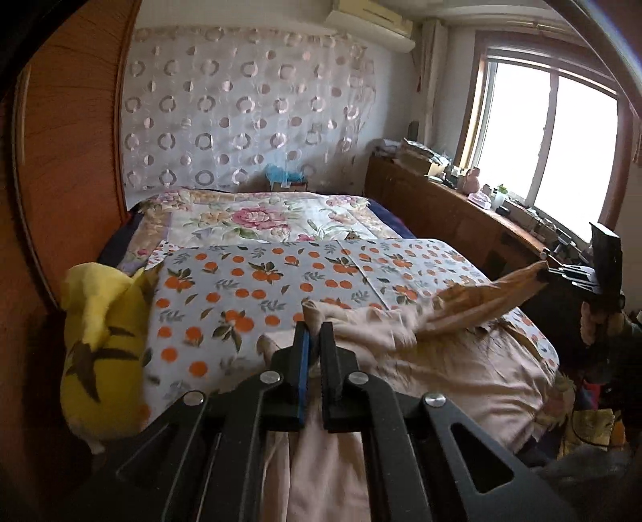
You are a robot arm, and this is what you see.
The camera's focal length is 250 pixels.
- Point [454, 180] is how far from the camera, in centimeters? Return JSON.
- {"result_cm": 175}
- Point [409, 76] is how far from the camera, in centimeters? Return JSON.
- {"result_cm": 180}
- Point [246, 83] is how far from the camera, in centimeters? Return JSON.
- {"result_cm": 149}
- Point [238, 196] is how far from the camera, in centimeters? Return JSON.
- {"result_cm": 134}
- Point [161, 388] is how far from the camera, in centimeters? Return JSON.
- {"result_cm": 19}
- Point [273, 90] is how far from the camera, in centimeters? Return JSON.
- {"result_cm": 160}
